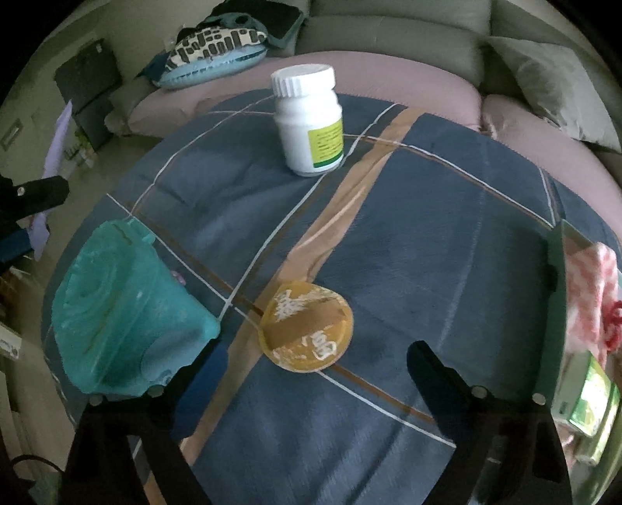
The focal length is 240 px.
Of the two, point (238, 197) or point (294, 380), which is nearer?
point (294, 380)

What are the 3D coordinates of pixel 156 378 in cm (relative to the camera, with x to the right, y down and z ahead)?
(-8.2, 5.4, 9.6)

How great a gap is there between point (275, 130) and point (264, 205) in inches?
5.07

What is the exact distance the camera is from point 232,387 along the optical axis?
12.1 cm

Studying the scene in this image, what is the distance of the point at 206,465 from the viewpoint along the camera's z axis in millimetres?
96

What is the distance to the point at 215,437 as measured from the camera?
0.106 m

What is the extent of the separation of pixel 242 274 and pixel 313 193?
0.086m

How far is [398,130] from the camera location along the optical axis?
222 millimetres

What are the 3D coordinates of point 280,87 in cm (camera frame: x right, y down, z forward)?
(-2.5, -13.5, 13.4)

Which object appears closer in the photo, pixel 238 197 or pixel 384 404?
pixel 384 404

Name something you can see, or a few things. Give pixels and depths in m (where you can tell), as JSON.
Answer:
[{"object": "white bottle", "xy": [309, 121], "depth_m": 0.155}, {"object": "round yellow packet", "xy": [307, 330], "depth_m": 0.118}, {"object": "tray", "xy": [556, 311]}]

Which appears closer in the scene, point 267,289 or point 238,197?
point 267,289

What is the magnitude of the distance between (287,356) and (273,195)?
0.133m

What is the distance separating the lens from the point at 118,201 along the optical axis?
22.7cm

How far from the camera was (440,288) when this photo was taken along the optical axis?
13.6 centimetres

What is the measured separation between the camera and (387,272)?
0.479 feet

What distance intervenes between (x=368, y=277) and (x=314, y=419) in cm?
8.9

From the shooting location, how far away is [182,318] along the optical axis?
10.2 centimetres
